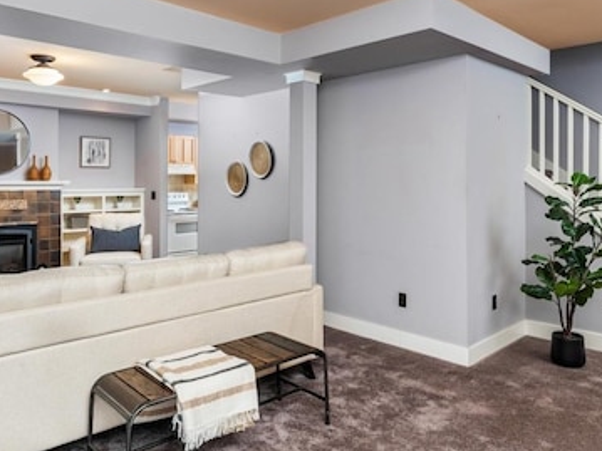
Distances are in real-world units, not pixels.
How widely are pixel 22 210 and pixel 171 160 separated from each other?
7.31 feet

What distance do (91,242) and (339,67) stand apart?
374 cm

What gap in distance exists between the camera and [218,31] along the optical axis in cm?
350

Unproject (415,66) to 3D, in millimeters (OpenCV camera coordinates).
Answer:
(896, -1260, 3904)

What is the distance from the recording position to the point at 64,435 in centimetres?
233

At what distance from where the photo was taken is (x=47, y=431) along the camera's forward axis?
227 cm

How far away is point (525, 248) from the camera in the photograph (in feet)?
14.7

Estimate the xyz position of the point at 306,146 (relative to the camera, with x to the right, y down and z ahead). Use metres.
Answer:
(0.04, -0.68, 4.30)

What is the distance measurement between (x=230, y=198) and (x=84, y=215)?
294 centimetres

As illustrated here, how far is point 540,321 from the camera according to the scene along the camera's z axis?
4.45 meters

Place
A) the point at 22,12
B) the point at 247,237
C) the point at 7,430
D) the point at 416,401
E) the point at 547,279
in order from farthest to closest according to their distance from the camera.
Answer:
the point at 247,237 → the point at 547,279 → the point at 416,401 → the point at 22,12 → the point at 7,430

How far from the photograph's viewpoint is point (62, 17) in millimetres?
2730

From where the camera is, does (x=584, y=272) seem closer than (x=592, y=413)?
No

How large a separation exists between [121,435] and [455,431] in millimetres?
1716

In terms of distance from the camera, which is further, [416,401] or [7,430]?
[416,401]

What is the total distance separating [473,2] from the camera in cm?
316

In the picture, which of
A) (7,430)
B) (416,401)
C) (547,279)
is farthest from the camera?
(547,279)

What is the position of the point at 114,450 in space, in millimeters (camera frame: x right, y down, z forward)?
(-893, 1065, 2522)

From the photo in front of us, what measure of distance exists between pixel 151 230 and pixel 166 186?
0.69m

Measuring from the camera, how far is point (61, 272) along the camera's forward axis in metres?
2.39

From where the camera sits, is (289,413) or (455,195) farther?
(455,195)

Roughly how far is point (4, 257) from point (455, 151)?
5.51 metres

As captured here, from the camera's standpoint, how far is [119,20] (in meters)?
2.97
